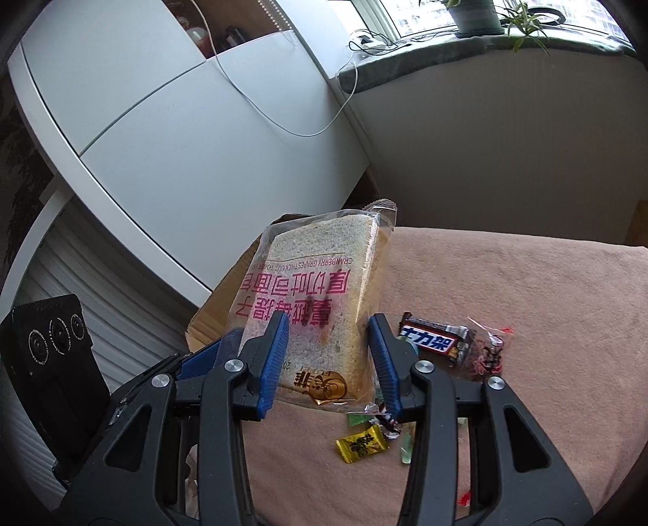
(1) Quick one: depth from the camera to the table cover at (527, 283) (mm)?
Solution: About 198 mm
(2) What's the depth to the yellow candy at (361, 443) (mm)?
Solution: About 175 mm
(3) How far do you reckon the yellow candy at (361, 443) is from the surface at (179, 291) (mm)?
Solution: About 364 mm
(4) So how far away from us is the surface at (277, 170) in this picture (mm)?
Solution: About 526 mm
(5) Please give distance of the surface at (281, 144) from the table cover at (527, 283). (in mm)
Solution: About 532 mm
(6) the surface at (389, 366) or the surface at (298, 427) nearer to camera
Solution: The surface at (389, 366)
